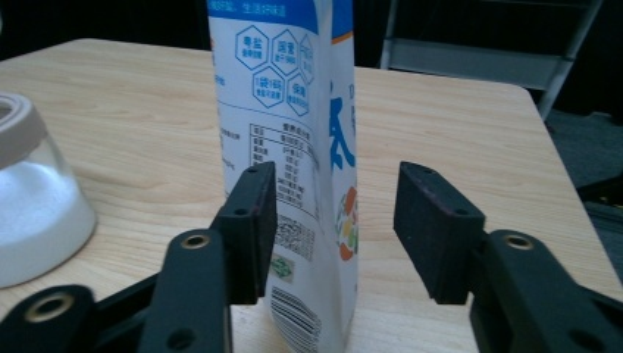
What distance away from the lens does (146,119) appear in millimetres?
359

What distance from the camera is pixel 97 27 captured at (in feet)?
4.494

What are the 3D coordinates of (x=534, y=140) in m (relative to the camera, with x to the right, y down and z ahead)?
(0.223, -0.036, 0.317)

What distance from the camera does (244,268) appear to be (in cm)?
7.3

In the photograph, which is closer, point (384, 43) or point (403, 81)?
point (403, 81)

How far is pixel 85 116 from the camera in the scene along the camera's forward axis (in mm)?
368

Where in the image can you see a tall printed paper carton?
(294, 147)

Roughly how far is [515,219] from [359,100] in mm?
223

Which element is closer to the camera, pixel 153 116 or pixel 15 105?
pixel 15 105

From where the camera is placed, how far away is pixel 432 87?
42.3 centimetres

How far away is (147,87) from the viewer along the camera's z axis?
0.433 m

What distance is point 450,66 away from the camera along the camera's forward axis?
1.480m

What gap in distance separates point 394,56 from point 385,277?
155.1 cm

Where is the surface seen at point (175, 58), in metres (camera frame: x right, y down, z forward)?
(-0.227, -0.198, 0.533)

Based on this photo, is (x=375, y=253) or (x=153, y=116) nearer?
(x=375, y=253)

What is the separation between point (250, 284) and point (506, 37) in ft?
5.438

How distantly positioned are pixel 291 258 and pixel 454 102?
34.4 centimetres

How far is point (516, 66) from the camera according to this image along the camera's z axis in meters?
1.368
